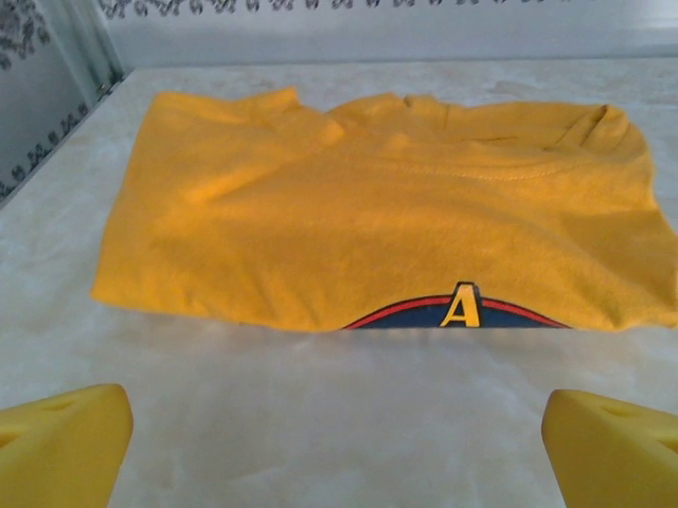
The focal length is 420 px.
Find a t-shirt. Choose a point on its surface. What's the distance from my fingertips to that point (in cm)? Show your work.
Where the fingertips would meet: at (335, 409), depth ≈ 9.4 cm
T-shirt: at (392, 201), depth ≈ 19.3 cm
Forward = object depth − fingertip depth = 19.3 − 9.4 = 9.9 cm
Right of the fingertips ≈ 2.7 cm
Down from the fingertips ≈ -6.0 cm
Straight-line distance = √(forward² + right² + down²) = √(9.9² + 2.7² + (-6.0)²) = 11.9 cm
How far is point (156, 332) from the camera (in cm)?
20.7
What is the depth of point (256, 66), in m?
0.411
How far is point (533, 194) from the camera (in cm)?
19.3
